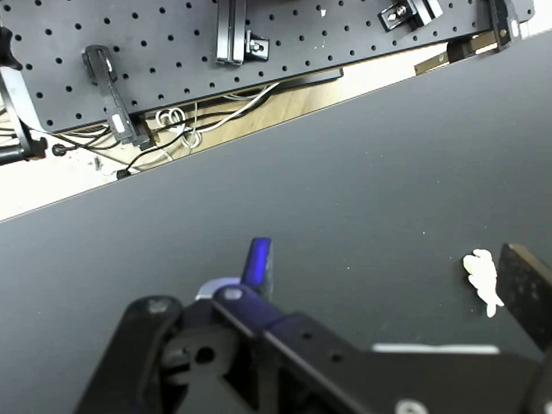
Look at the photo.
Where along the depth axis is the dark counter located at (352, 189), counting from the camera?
Roughly 22.0 inches from the viewpoint.

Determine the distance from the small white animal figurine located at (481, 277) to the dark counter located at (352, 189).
It's about 9.2 inches.

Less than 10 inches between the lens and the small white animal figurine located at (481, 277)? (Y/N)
N.

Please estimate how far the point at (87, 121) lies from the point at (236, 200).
I get 7.3 inches.

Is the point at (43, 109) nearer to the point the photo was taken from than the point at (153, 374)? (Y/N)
N.

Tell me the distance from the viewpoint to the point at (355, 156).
It's about 21.7 inches away.

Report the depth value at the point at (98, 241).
About 20.1 inches from the camera.

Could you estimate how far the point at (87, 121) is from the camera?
Looks like 19.0 inches.

